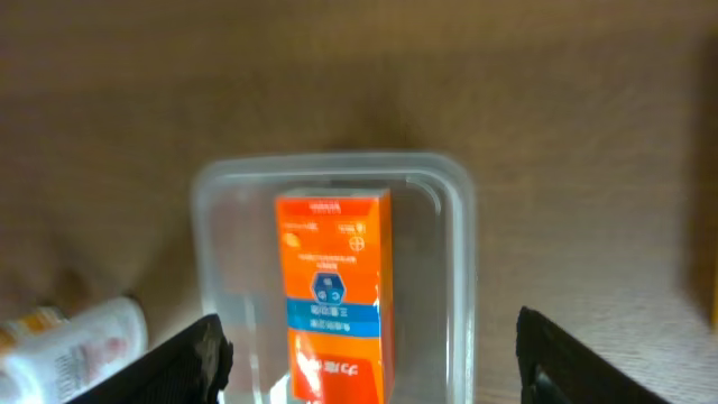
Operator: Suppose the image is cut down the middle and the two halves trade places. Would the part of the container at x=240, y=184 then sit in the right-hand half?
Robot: Yes.
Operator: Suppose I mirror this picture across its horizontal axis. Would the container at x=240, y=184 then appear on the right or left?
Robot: Left.
